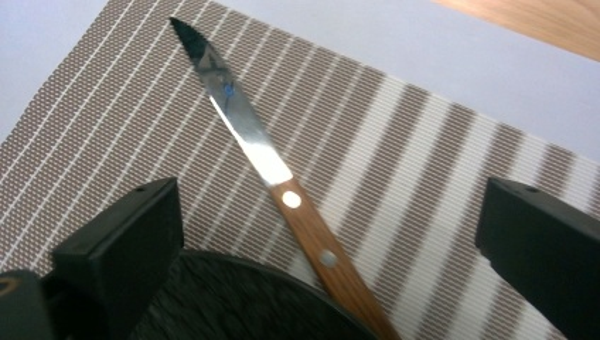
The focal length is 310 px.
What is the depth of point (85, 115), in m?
0.149
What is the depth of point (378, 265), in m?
0.127
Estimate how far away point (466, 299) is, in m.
0.122
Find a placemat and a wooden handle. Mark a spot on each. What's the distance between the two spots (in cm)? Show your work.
Placemat: at (392, 152), depth ≈ 13.8 cm
Wooden handle: at (347, 288), depth ≈ 12.1 cm
Gap in the image plane ≈ 5.9 cm
Depth gap = 13.8 − 12.1 = 1.7 cm
Straight-line distance = √(gap in the image plane² + depth gap²) = √(5.9² + 1.7²) = 6.1 cm
